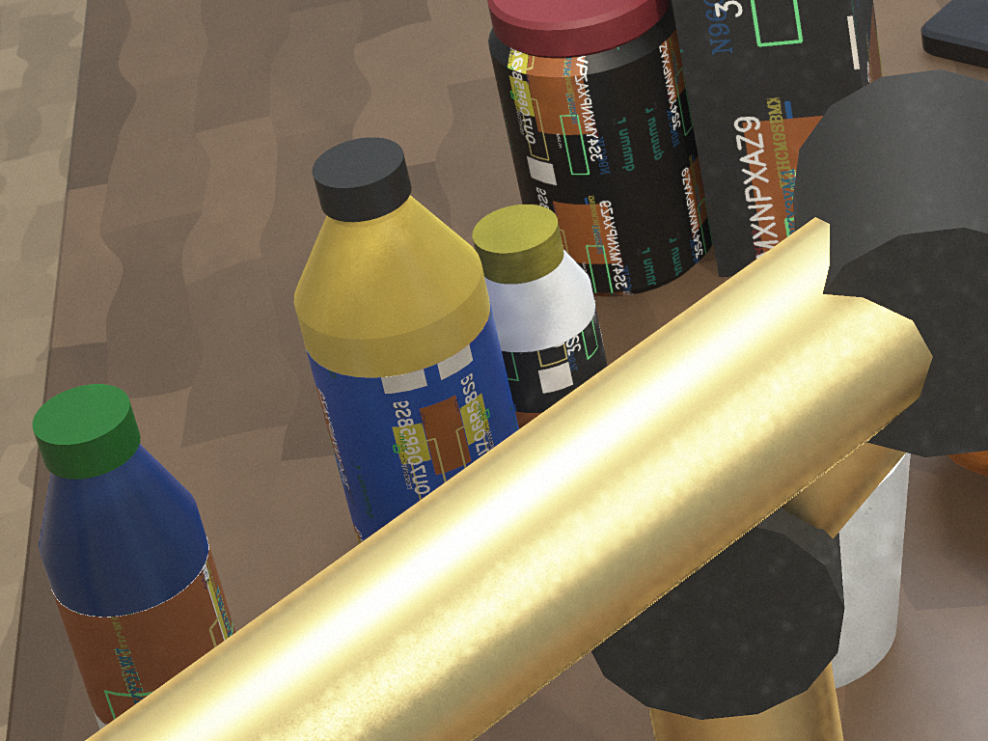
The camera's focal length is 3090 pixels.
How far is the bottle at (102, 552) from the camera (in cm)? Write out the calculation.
True size ~ 4.9 cm
Opposite edges: (46, 572), (201, 519)
Apparent size = sqrt((201 - 46)**2 + (572 - 519)**2) = 164 px
Distance = focal length * true size / apparent size = 3090 * 4.9 / 164 = 92.3 cm
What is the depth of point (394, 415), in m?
1.01
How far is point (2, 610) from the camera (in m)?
2.14
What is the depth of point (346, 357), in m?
1.00
